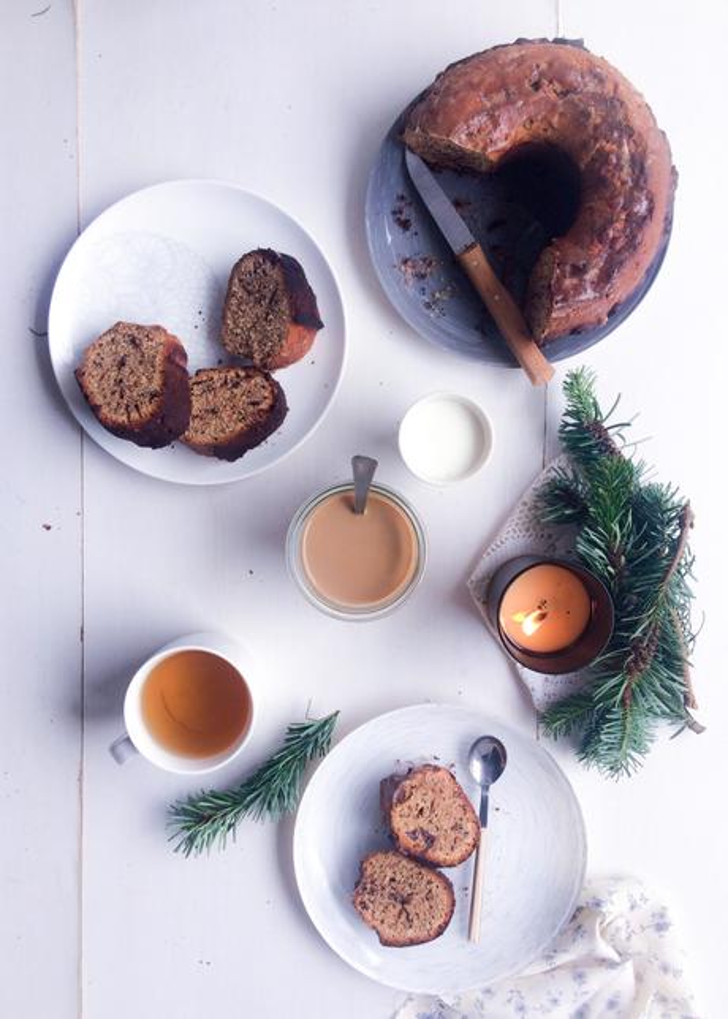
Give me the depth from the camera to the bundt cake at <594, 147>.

0.993m.

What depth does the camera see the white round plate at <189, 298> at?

1.042m.

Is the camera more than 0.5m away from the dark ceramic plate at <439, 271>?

Yes.

